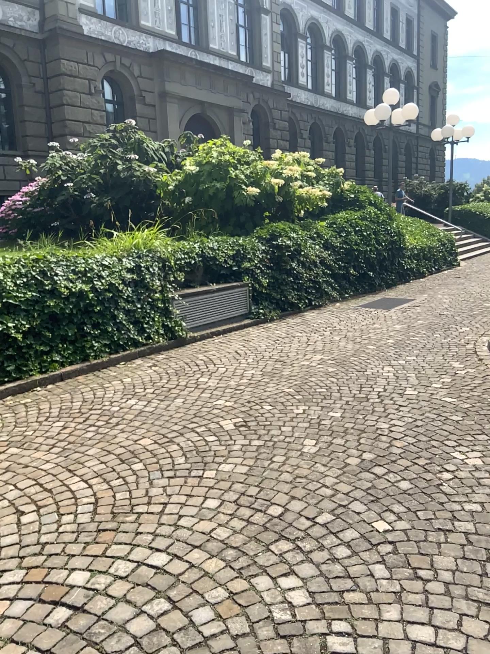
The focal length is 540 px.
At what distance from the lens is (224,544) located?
101 inches

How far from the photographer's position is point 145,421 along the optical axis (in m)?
4.31

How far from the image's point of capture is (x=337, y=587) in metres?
2.26

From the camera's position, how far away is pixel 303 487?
3.09m

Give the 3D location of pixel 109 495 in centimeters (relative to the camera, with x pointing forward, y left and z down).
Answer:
(305, 75, 99)

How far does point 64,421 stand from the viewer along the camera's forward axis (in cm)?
438

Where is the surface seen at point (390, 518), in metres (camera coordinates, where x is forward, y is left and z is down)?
(2.74, -0.74, 1.00)

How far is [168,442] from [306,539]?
1.50m

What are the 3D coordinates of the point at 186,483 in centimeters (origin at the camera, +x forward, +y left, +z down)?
(319, 34, 96)

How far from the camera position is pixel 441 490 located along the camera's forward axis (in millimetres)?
2984

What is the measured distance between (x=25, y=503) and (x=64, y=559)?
63 centimetres

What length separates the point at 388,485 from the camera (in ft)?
10.1

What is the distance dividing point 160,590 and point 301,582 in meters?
0.59

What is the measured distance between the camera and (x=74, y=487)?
3146 mm

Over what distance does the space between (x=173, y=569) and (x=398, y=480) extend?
1410 millimetres

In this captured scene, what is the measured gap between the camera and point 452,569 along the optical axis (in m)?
2.34
